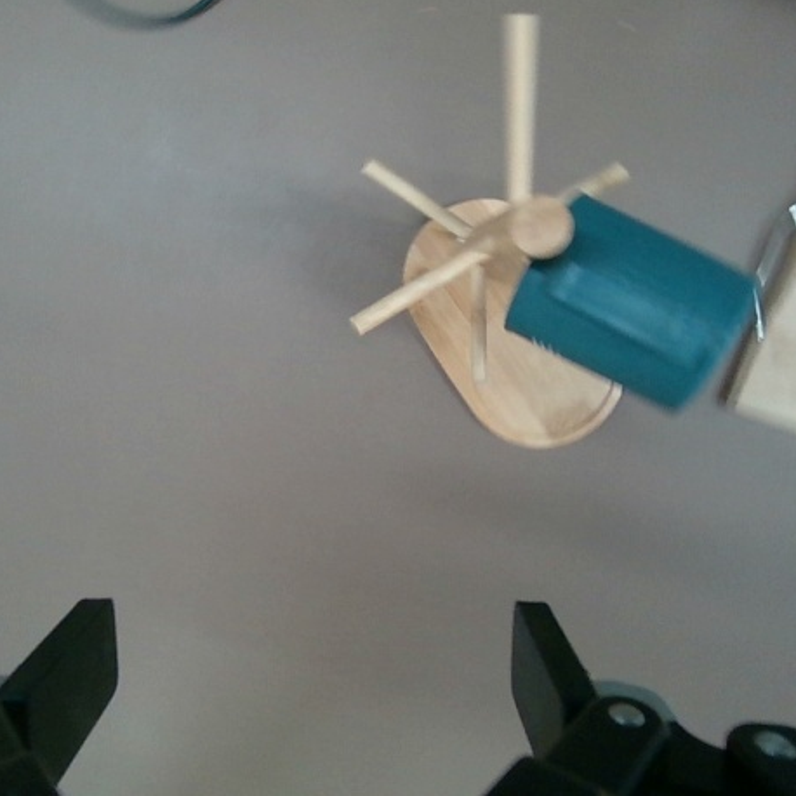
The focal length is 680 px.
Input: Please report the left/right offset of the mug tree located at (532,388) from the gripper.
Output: I'd say 15.6 cm right.
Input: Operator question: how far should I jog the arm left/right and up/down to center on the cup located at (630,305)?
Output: Approximately 13.0 cm right and 8.6 cm up.
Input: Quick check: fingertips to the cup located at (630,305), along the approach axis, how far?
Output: Still 13.9 cm.
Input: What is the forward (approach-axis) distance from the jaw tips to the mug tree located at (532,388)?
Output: 39.9 cm along the approach axis.
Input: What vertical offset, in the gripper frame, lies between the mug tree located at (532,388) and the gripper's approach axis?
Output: I'd say 2.6 cm up.
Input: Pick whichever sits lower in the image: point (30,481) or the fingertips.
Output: The fingertips are lower in the image.
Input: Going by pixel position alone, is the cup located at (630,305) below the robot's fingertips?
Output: No.
